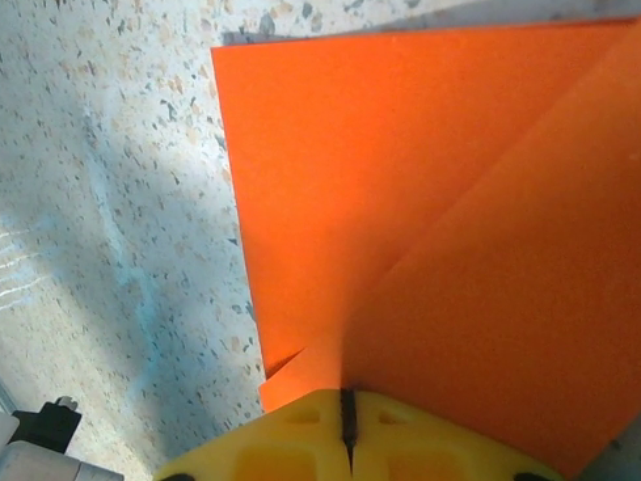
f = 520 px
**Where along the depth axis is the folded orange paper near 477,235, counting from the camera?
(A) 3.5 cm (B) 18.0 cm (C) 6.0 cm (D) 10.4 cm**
C

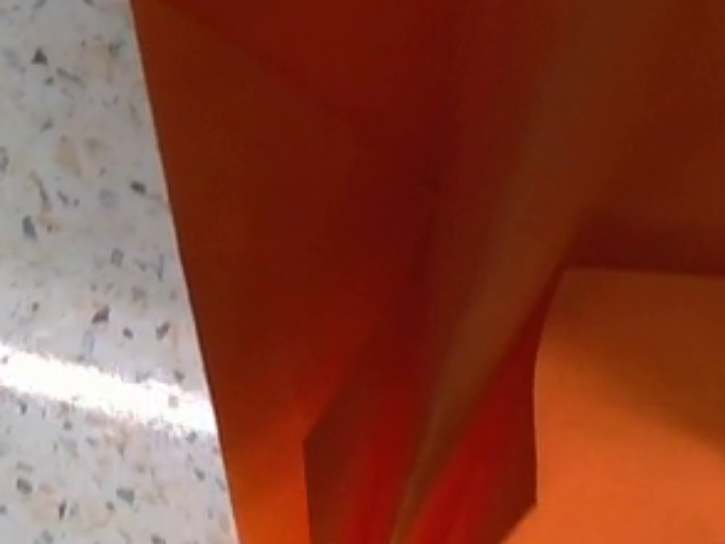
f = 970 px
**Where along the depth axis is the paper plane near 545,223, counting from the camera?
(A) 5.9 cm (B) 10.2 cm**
B

